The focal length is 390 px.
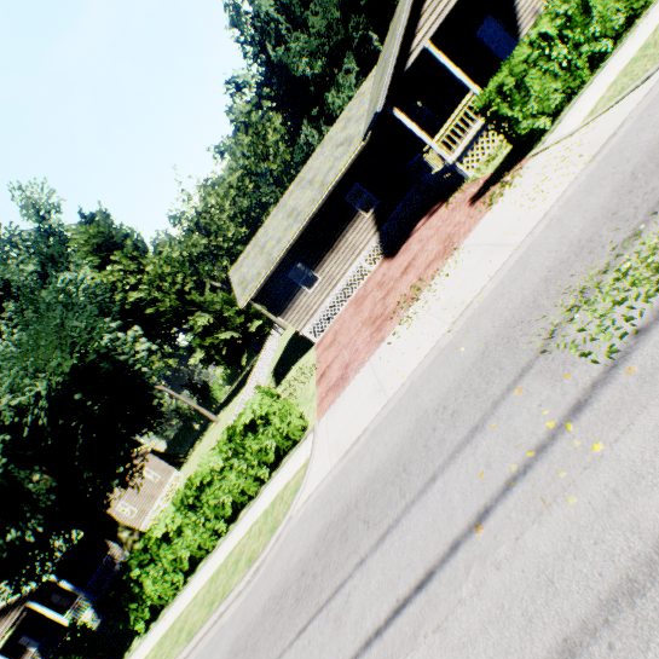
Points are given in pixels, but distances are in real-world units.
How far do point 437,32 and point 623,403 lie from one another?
1729cm

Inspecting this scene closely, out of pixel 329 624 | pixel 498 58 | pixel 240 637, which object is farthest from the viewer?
pixel 498 58

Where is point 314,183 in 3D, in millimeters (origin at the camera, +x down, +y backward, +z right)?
(-7928, -20860, -780)

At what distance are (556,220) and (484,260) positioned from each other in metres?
1.85

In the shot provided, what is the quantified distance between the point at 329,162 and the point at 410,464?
18.3 m

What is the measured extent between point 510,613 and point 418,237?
1473 cm

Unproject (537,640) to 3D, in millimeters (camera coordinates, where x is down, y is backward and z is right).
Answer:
(2572, -3224, 1724)

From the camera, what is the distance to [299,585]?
6967 millimetres

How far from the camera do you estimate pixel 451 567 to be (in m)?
4.41

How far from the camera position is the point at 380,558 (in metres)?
5.56

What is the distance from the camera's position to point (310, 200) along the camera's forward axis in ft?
65.5

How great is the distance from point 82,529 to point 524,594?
16.1 m

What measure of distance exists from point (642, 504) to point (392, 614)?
311cm

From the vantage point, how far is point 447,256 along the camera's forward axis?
11571mm

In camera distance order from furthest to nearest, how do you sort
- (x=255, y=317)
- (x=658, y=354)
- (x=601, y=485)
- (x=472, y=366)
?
(x=255, y=317) → (x=472, y=366) → (x=658, y=354) → (x=601, y=485)

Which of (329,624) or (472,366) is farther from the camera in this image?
(472,366)

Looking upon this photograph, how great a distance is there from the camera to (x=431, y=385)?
7.46 meters

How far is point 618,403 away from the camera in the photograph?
12.9ft

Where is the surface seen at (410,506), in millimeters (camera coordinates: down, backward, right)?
(2590, -5708, 1193)

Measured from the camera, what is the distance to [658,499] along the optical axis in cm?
312

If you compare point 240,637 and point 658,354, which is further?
point 240,637

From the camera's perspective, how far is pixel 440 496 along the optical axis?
529cm

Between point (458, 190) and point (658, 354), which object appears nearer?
point (658, 354)
